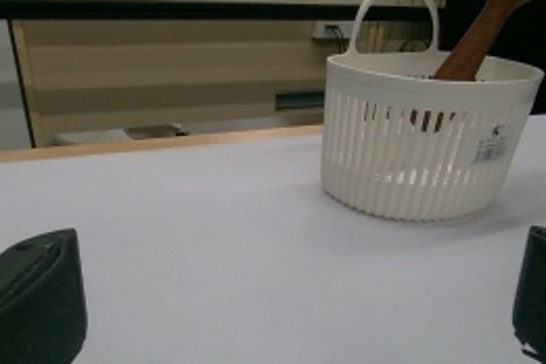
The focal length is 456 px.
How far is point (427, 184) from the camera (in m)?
0.310
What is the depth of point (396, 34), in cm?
155.3
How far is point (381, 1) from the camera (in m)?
1.269
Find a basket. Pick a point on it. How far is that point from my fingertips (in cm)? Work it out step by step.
Where the fingertips would meet: pixel (287, 248), depth ≈ 11.4 cm
Basket: pixel (421, 139), depth ≈ 29.4 cm
Forward = object depth - fingertip depth = 29.4 - 11.4 = 18.0 cm
Right of the fingertips ≈ 10.2 cm
Down from the fingertips ≈ -5.8 cm
Total distance = √(forward² + right² + down²) = √(18.0² + 10.2² + (-5.8)²) = 21.5 cm
